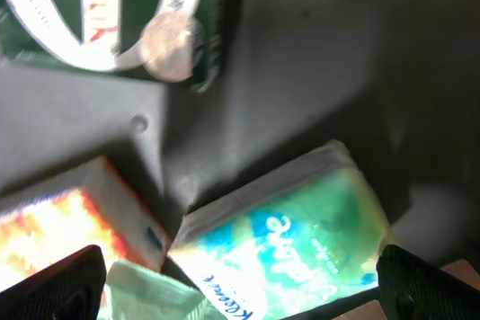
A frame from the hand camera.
Prompt: In image terms, is the teal pack at (287, 257) left of the end effector?
a. No
b. Yes
Response: a.

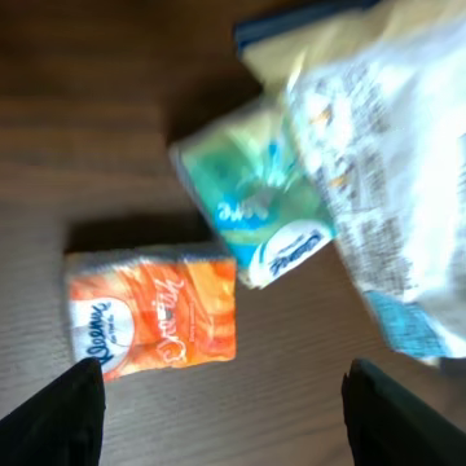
Prompt: In image terms, is the teal pack at (253, 193) left of the end effector?
a. Yes
b. No
Response: b.

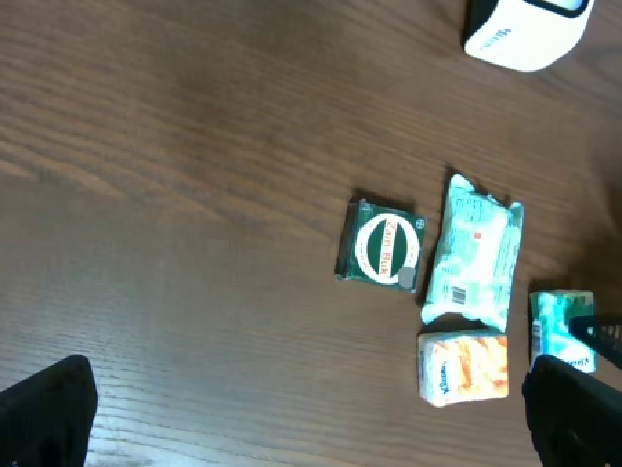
Prompt: In image terms, is the teal pack at (561, 304) left of the end effector?
a. Yes
b. No
Response: b.

